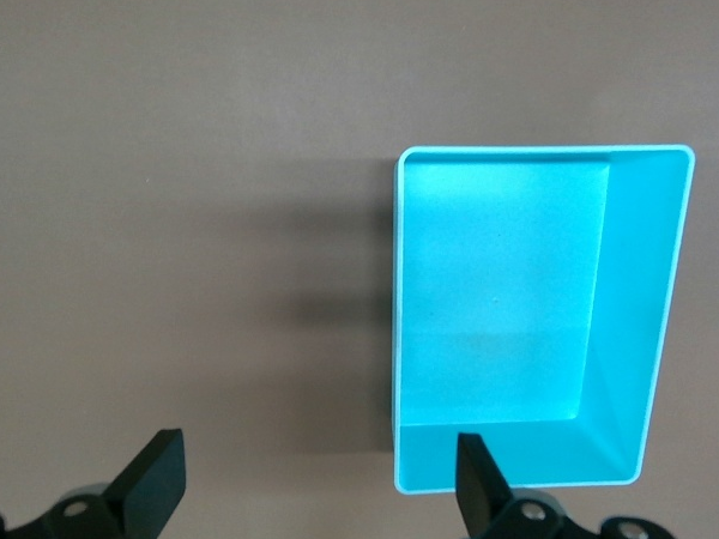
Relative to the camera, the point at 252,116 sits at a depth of 447 mm.
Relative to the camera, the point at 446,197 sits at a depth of 473 mm.
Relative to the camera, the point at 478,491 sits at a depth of 118 mm.
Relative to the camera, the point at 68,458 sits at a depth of 520 mm.
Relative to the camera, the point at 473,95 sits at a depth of 453 mm.
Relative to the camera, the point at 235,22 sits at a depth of 426 mm.
